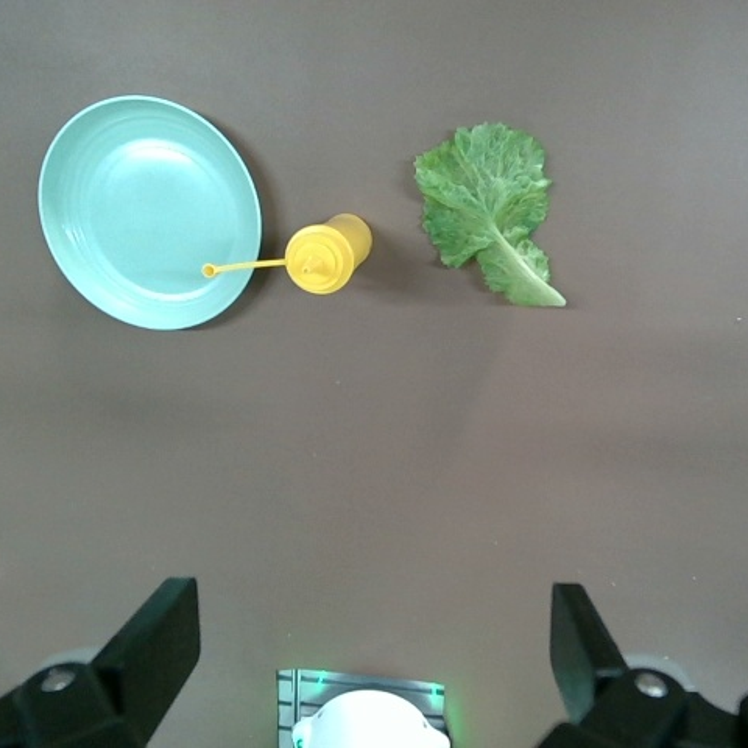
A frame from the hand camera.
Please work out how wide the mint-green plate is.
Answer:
~8 inches
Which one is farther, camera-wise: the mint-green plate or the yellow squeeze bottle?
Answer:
the mint-green plate
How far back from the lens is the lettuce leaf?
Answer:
~20 inches
